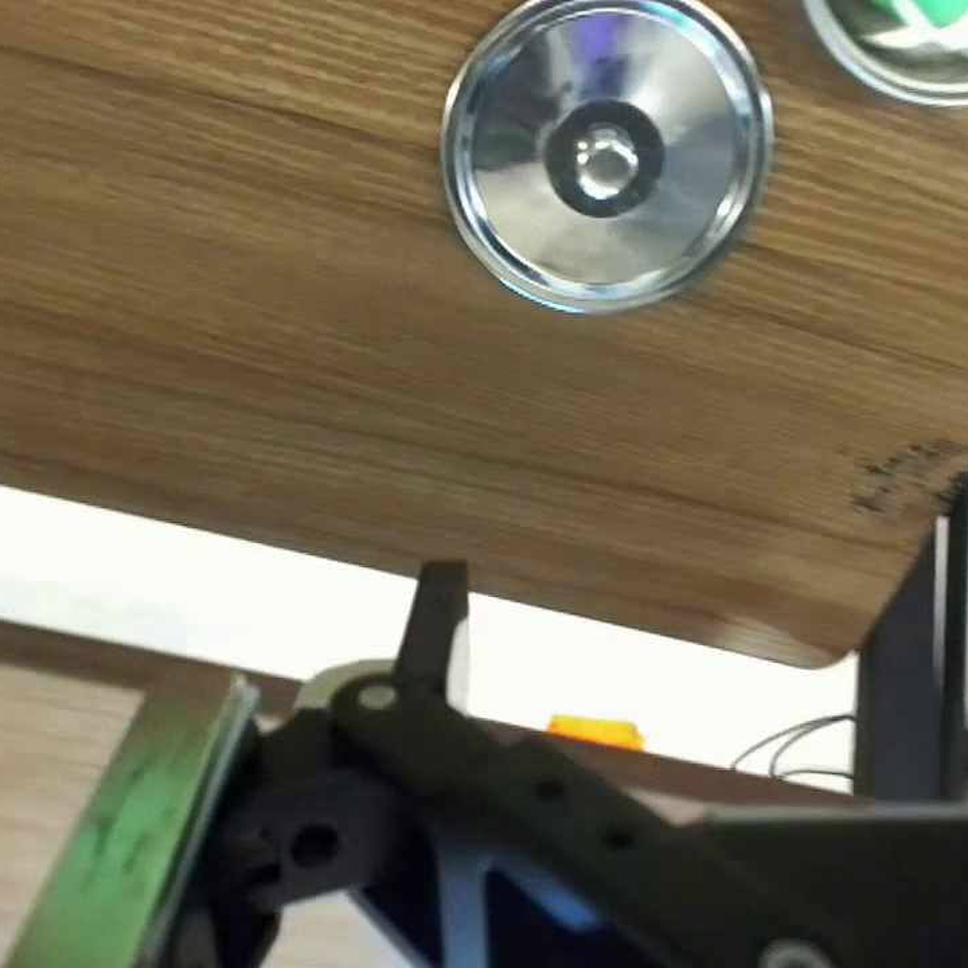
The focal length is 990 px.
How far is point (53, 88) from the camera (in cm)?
28.4
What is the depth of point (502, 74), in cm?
28.2
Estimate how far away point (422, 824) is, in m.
0.098
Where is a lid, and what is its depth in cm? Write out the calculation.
Location: (607, 116)
Opposite edges: (442, 156), (768, 156)
Size in the image = 768 − 442 = 326 px
Physical size ≈ 9.7 cm
Depth = focal length × physical size ÷ size in the image = 990 × 9.7 ÷ 326 = 29.5 cm
